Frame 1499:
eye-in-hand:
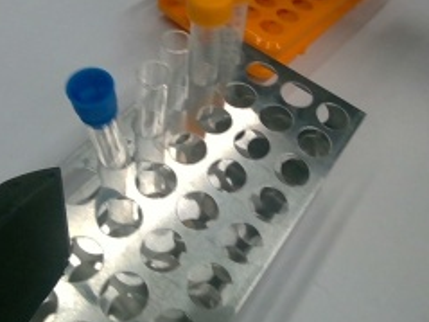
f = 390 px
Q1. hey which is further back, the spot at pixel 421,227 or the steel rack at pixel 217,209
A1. The spot at pixel 421,227

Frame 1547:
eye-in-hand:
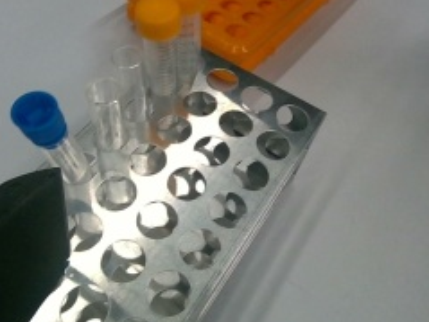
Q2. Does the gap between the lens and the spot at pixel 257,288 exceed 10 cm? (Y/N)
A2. Y

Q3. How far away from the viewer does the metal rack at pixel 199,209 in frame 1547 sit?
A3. Approx. 18.3 cm

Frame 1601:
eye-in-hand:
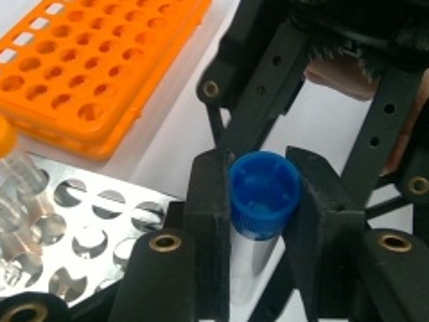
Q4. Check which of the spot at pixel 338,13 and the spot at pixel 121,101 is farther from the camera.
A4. The spot at pixel 121,101

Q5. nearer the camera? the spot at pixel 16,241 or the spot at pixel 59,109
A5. The spot at pixel 16,241

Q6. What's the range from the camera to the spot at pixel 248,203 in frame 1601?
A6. Approx. 10.4 cm

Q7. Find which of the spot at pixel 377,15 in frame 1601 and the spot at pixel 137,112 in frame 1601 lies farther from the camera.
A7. The spot at pixel 137,112 in frame 1601

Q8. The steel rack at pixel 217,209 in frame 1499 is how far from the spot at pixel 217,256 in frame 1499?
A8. Approx. 2.2 cm

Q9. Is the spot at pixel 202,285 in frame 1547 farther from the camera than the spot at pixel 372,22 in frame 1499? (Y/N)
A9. N

